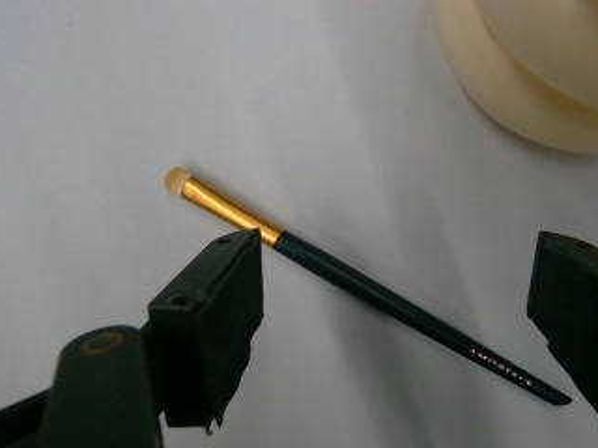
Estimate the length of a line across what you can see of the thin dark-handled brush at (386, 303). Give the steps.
Real span ≈ 15.2 cm
Endpoints: (166, 174), (559, 404)
Span in the image = sqrt((559 - 166)^2 + (404 - 174)^2) = 455 px
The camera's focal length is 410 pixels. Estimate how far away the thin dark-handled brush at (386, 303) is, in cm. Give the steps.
Distance = focal length * real span / span in the image = 410 * 15.2 / 455 = 13.7 cm
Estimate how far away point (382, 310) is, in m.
0.14
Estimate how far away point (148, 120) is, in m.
0.14
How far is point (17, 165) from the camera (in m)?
0.14
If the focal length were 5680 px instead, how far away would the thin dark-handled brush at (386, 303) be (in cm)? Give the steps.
Distance = focal length * real span / span in the image = 5680 * 15.2 / 455 = 189.7 cm
